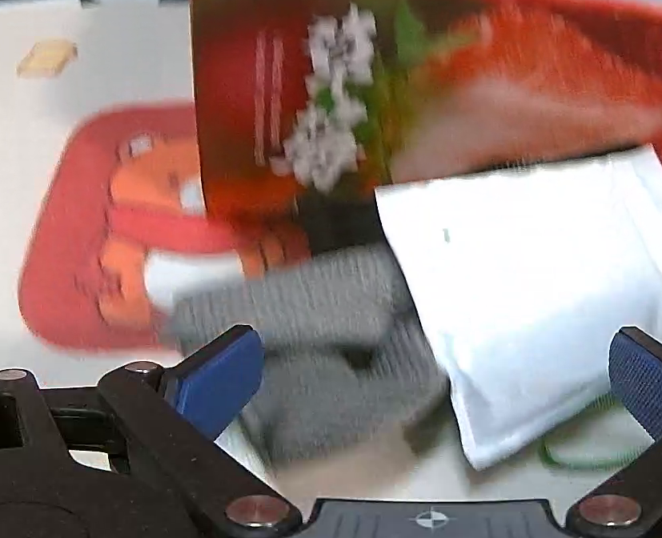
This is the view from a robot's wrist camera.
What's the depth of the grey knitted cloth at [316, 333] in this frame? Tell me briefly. It's 7.9 inches away.
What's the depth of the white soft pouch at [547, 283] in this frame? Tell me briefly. It's 8.3 inches away.
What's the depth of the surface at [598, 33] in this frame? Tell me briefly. It's 8.6 inches away.
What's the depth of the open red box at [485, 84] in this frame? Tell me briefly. It's 9.2 inches away.
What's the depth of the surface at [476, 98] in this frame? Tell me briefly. It's 9.5 inches away.
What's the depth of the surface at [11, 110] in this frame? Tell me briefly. It's 13.0 inches away.
